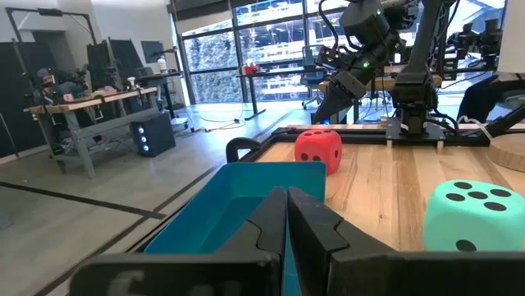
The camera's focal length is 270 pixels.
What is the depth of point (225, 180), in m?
0.477
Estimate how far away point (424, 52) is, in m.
0.603
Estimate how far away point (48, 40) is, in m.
3.829
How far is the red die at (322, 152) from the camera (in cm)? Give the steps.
True size ~ 10.0 cm
Edge pixels: (294, 152), (341, 152)
Size in the image = 341 - 294 = 47 px
Distance = focal length * true size / size in the image = 270 * 10.0 / 47 = 57.4 cm
